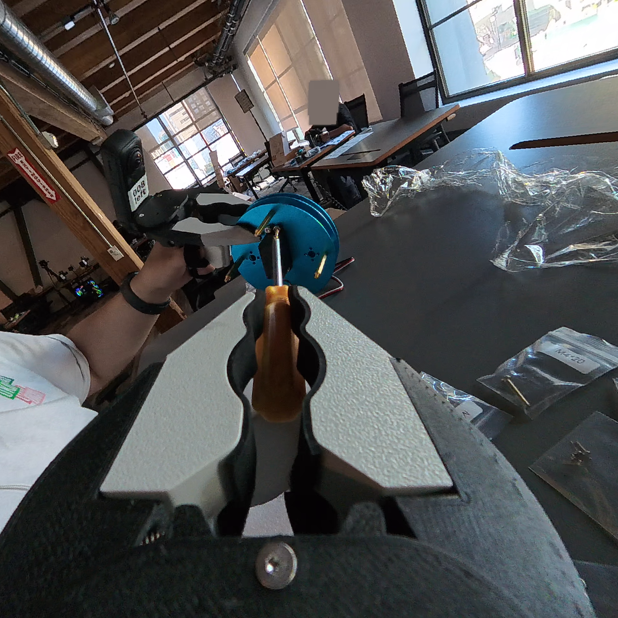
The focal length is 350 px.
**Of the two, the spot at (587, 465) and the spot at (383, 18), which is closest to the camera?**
The spot at (587, 465)

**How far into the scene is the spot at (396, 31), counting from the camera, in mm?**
Approx. 4436 millimeters

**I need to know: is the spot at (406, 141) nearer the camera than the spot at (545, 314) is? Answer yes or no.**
No

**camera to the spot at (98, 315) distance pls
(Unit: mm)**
Approx. 492 millimeters

